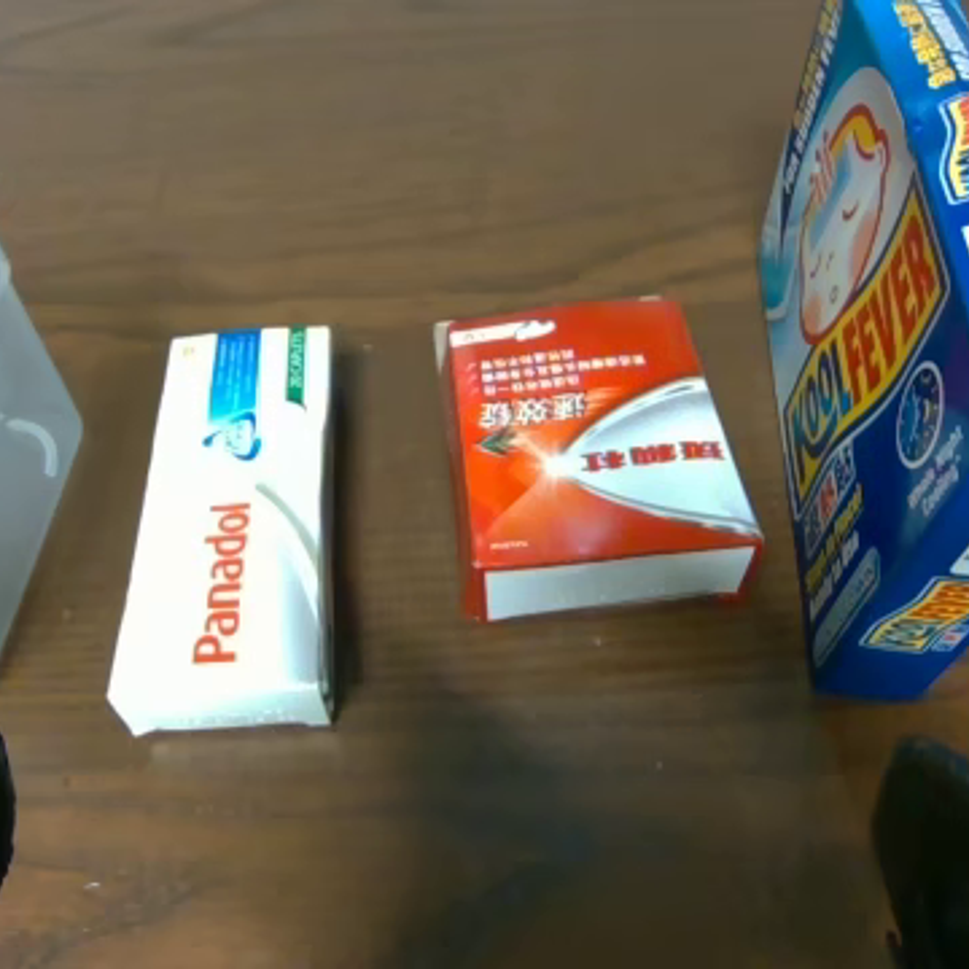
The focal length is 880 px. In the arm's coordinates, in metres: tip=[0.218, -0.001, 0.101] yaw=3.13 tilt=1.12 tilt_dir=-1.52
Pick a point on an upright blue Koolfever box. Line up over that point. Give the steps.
Upright blue Koolfever box: pixel (948, 405)
Going straight down, the gripper lands: below the picture
Error right in the picture ≈ 0.087 m
Error up in the picture ≈ 0.076 m
Picture right, in the arm's axes = (cos(yaw), sin(yaw)) = (cos(3.13), sin(3.13)) = (-1.000, 0.012)
Picture up, in the arm's axes = (-sin(yaw), cos(yaw)) = (-0.012, -1.000)
Move = error right · picture right + error up · picture up = 0.087 · (-1.000, 0.012) + 0.076 · (-0.012, -1.000) = (-0.088, -0.075) m
Goal = tip + move = (0.218, -0.001) + (-0.088, -0.075) = (0.130, -0.076) m
Distance to move = √((-0.088)² + (-0.075)²) = 0.116 m
Lined up before moving (within 0.02 m)? 0.116 ≥ 0.02, so no
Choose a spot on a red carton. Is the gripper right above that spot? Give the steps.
Red carton: pixel (598, 461)
Going straight down, the gripper lands: below the picture
Error right in the picture ≈ 0.031 m
Error up in the picture ≈ 0.112 m
Picture right, in the arm's axes = (cos(yaw), sin(yaw)) = (cos(3.13), sin(3.13)) = (-1.000, 0.012)
Picture up, in the arm's axes = (-sin(yaw), cos(yaw)) = (-0.012, -1.000)
Move = error right · picture right + error up · picture up = 0.031 · (-1.000, 0.012) + 0.112 · (-0.012, -1.000) = (-0.032, -0.112) m
Goal = tip + move = (0.218, -0.001) + (-0.032, -0.112) = (0.186, -0.113) m
Distance to move = √((-0.032)² + (-0.112)²) = 0.116 m
Lined up (within 0.02 m)? 0.116 ≥ 0.02, so no
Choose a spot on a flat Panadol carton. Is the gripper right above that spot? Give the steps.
Flat Panadol carton: pixel (230, 571)
Going straight down, the gripper lands: below the picture
Error right in the picture ≈ -0.063 m
Error up in the picture ≈ 0.087 m
Picture right, in the arm's axes = (cos(yaw), sin(yaw)) = (cos(3.13), sin(3.13)) = (-1.000, 0.012)
Picture up, in the arm's axes = (-sin(yaw), cos(yaw)) = (-0.012, -1.000)
Move = error right · picture right + error up · picture up = -0.063 · (-1.000, 0.012) + 0.087 · (-0.012, -1.000) = (0.062, -0.088) m
Goal = tip + move = (0.218, -0.001) + (0.062, -0.088) = (0.280, -0.089) m
Distance to move = √(0.062² + (-0.088)²) = 0.108 m
Lined up (within 0.02 m)? 0.108 ≥ 0.02, so no
